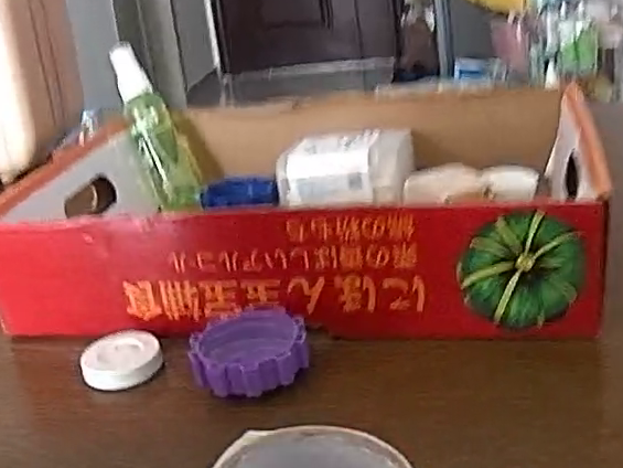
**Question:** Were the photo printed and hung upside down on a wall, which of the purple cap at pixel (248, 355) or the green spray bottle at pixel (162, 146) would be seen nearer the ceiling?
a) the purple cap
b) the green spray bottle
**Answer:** a

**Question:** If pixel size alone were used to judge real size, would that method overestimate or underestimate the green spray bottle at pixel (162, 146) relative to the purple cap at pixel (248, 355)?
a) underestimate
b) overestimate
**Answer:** a

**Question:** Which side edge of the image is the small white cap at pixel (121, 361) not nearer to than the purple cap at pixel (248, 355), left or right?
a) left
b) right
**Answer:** b

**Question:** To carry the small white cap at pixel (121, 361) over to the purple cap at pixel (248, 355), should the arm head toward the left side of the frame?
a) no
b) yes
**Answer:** a

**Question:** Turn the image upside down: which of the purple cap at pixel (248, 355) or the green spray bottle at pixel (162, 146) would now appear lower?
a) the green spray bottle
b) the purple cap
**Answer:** a

